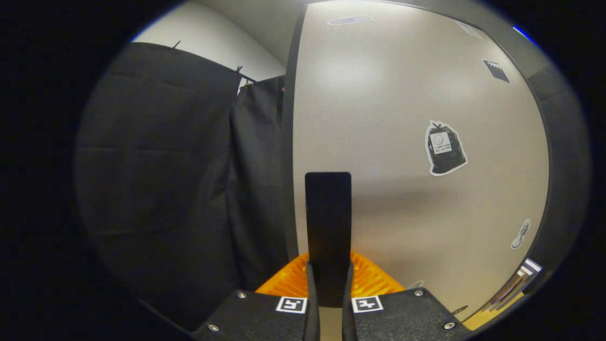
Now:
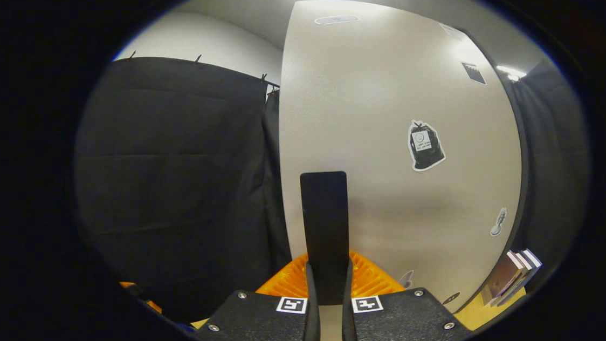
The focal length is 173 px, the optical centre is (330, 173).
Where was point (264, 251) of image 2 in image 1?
[230, 262]
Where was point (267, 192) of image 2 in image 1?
[229, 196]
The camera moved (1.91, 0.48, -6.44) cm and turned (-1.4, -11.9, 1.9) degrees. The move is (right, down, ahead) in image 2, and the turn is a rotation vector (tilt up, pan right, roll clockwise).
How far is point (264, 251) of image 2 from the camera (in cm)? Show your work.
Same point in image 1: (230, 262)
Lens distortion: too large to triangulate
Estimated depth ~ 86.4 cm
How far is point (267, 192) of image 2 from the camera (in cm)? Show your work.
Same point in image 1: (229, 196)
Lens distortion: too large to triangulate
Estimated depth ~ 88.8 cm
